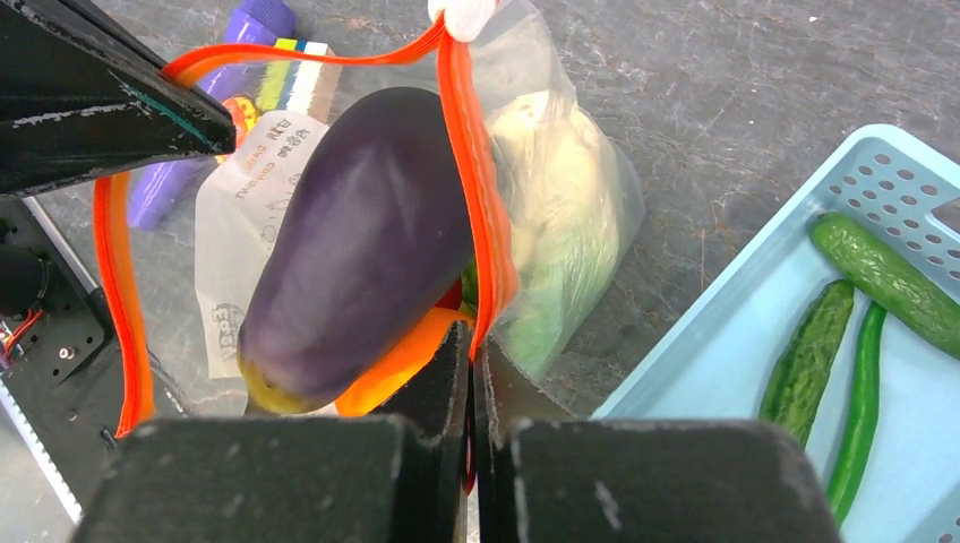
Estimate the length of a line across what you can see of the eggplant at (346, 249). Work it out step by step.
Real span ≈ 6.5 cm
Edge pixels: (282, 224), (447, 289)
Span in the image = √((447 - 282)² + (289 - 224)²) = 177 px
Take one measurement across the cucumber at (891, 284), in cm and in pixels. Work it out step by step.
Real span ≈ 3.0 cm
Edge pixels: (878, 302), (908, 263)
Span in the image = √((908 - 878)² + (302 - 263)²) = 49 px
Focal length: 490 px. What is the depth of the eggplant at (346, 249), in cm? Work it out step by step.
Depth = focal length · real span / span in the image = 490 · 6.5 / 177 = 18.0 cm
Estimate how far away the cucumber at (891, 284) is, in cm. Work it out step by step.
Depth = focal length · real span / span in the image = 490 · 3.0 / 49 = 30.0 cm
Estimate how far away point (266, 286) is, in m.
0.181
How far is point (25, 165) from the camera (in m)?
0.150
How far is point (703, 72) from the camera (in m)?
0.382
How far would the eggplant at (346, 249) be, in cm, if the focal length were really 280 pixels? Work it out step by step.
Depth = focal length · real span / span in the image = 280 · 6.5 / 177 = 10.3 cm
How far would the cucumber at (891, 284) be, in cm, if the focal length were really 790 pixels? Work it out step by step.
Depth = focal length · real span / span in the image = 790 · 3.0 / 49 = 48.4 cm
